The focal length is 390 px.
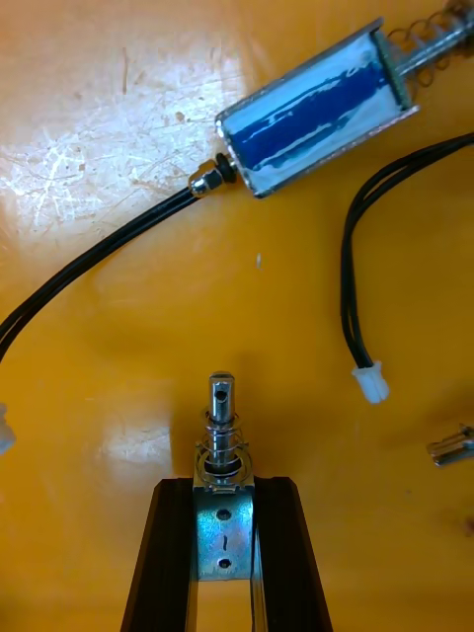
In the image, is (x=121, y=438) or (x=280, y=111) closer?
(x=280, y=111)

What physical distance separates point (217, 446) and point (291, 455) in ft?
0.089

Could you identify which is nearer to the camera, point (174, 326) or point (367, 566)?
point (174, 326)

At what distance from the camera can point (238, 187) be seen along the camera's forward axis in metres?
0.082

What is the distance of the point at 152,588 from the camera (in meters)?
0.069

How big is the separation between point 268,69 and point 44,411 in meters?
0.101

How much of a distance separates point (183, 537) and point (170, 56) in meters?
0.097

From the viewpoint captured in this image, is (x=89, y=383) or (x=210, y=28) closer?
(x=210, y=28)

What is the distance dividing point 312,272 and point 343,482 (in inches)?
2.47

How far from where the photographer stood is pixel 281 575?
0.233 feet

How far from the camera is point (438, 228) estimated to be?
8.2 centimetres

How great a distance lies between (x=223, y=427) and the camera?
0.293 feet

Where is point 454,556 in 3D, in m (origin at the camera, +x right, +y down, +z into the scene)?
(0.069, 0.076, 0.116)

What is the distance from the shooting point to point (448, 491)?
0.107m

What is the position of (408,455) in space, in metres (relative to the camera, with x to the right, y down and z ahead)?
(0.049, 0.040, 0.104)

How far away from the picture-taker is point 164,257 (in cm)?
8.9

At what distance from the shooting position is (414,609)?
0.414 ft

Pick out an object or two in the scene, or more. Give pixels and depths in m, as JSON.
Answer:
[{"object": "yellow plastic bin", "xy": [99, 297], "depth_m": 0.093}]
